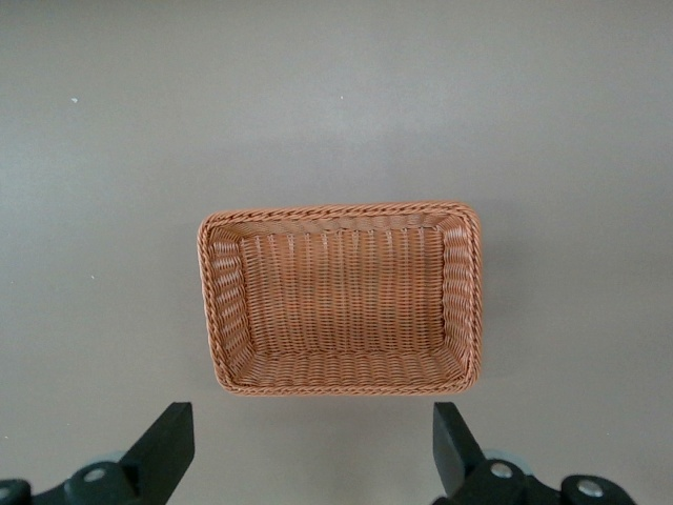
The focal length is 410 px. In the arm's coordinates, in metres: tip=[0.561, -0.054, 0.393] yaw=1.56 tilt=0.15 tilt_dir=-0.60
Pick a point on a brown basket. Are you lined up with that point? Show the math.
Brown basket: pixel (330, 299)
Spot straight below the gripper: (355, 242)
Error right in the picture ≈ -0.035 m
Error up in the picture ≈ -0.078 m
Picture right, in the arm's axes = (cos(yaw), sin(yaw)) = (cos(1.56), sin(1.56)) = (0.011, 1.000)
Picture up, in the arm's axes = (-sin(yaw), cos(yaw)) = (-1.000, 0.011)
Move = error right · picture right + error up · picture up = -0.035 · (0.011, 1.000) + (-0.078) · (-1.000, 0.011) = (0.078, -0.036) m
Target = tip + move = (0.561, -0.054) + (0.078, -0.036) = (0.639, -0.090) m
Length of the move = √(0.078² + (-0.036)²) = 0.086 m
Lined up (within 0.02 m)? 0.086 ≥ 0.02, so no
